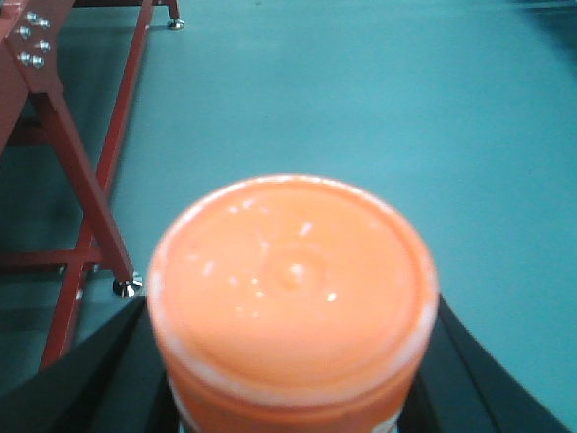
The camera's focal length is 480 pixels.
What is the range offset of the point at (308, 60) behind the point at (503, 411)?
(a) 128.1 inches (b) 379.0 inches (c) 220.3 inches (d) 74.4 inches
d

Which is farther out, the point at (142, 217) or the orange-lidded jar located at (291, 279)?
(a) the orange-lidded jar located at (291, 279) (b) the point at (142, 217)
b

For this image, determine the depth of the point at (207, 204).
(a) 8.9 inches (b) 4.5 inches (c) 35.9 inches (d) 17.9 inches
b

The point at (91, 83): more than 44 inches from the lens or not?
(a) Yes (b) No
a

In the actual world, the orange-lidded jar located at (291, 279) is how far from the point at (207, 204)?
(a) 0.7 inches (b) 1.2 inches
b

